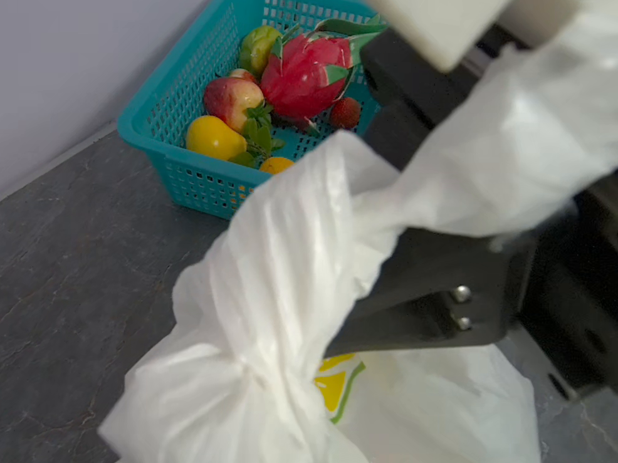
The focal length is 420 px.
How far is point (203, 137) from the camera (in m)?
0.461
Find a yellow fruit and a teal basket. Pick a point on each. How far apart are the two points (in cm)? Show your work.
Yellow fruit: at (211, 138), depth ≈ 46.2 cm
Teal basket: at (203, 60), depth ≈ 50.4 cm
Gap in the image plane ≈ 10.0 cm
Depth gap = 50.4 - 46.2 = 4.2 cm
Straight-line distance = √(gap in the image plane² + depth gap²) = √(10.0² + 4.2²) = 10.8 cm
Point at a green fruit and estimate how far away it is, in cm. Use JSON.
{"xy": [257, 42], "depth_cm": 55.1}
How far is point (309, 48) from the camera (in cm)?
48.9
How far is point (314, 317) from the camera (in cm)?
7.9
